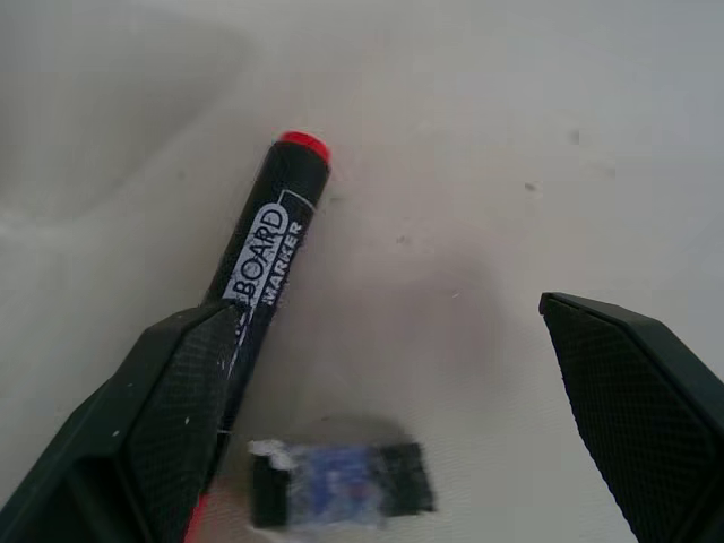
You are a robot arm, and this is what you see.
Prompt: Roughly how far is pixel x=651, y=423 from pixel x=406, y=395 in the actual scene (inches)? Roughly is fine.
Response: 2 in

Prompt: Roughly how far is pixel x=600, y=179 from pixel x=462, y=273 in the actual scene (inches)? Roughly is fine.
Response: 2 in

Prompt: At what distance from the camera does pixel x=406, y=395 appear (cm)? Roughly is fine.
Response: 11 cm

